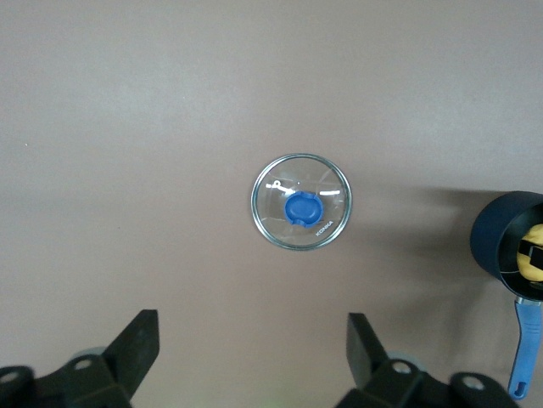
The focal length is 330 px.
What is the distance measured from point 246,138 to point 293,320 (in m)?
0.35

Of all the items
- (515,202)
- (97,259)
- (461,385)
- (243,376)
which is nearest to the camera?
(461,385)

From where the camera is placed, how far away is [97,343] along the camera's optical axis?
64.2 cm

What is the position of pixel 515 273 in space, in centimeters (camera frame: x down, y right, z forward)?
(11.0, 40.5, 54.6)

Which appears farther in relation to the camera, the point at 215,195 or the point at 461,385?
the point at 215,195

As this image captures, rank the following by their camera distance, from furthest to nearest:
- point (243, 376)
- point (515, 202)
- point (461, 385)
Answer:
point (243, 376) > point (515, 202) > point (461, 385)

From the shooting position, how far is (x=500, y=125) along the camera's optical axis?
21.48 inches

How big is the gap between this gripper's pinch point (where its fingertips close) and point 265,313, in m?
0.48

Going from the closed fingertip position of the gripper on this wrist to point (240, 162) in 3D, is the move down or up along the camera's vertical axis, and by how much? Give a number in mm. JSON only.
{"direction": "up", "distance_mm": 139}

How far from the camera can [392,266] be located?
0.60 m

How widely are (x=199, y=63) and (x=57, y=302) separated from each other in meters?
0.52

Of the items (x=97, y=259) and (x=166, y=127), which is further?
(x=97, y=259)

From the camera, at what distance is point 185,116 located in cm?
54.8

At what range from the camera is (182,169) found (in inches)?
22.32

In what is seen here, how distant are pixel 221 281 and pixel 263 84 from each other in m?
0.36

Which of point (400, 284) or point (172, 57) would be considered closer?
point (172, 57)

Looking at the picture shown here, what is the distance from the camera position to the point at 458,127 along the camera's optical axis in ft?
1.80

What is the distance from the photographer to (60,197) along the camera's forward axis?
1.902 feet

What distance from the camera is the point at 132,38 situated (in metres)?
0.52

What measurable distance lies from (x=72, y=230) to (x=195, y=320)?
0.28 meters

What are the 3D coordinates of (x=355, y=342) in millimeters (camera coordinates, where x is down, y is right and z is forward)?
(56, 34, 137)

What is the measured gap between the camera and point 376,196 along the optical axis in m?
0.57

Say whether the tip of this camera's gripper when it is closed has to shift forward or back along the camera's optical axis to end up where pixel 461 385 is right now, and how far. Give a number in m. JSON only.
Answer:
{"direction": "back", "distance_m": 0.068}

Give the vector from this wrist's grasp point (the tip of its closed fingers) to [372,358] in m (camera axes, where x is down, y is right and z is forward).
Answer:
(-0.009, 0.045, -0.049)

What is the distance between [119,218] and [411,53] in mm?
569

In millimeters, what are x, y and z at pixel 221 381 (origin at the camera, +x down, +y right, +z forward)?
(348, -107, 657)

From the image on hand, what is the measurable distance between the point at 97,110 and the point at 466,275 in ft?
2.34
